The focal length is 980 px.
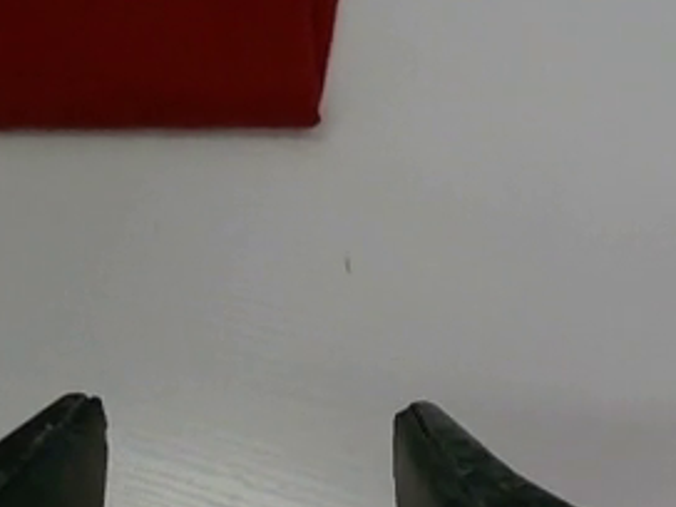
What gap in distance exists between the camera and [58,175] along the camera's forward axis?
1.369ft

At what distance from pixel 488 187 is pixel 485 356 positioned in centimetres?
7.3

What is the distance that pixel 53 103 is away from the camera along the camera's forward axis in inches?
16.26

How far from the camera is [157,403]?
38.0 cm

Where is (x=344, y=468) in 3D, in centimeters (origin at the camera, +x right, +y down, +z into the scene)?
(0.2, 8.3, 37.0)

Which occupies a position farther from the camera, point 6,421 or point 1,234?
point 1,234

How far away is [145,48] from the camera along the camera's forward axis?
414mm

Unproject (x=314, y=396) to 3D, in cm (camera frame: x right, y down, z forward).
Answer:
(-1.0, 5.6, 38.0)

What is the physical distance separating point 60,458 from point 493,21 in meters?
0.358

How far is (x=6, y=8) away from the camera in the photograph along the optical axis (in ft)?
1.390

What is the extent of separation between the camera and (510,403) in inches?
14.89

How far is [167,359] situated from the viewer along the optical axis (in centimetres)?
38.6

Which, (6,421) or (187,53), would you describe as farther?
(187,53)

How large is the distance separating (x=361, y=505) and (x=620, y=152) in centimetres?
18.3

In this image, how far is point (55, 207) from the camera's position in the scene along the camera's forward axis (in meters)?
0.411

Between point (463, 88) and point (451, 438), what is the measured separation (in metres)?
0.323

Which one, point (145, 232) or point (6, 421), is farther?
point (145, 232)

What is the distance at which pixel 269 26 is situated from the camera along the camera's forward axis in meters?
0.417

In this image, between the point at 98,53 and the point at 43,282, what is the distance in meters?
0.100

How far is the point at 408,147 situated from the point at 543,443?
0.136 m

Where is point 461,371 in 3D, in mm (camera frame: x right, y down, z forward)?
(48, 47, 383)
